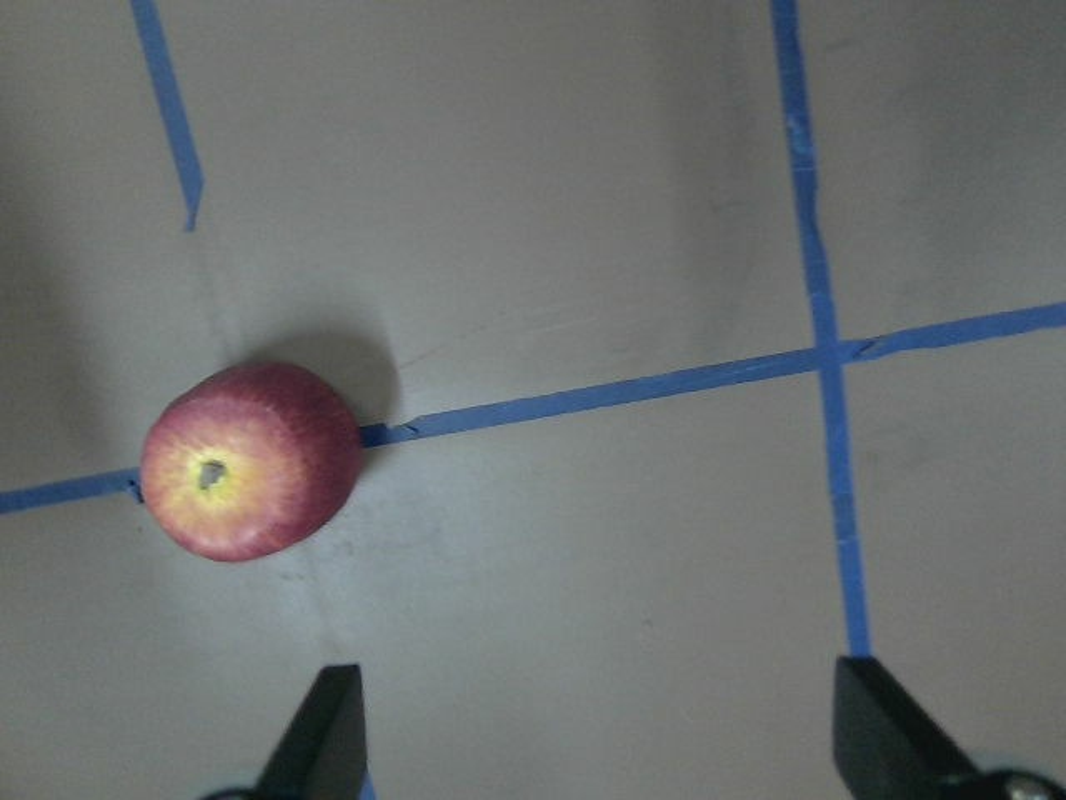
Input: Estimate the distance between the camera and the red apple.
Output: 28.4cm
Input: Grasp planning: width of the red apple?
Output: 8.2cm
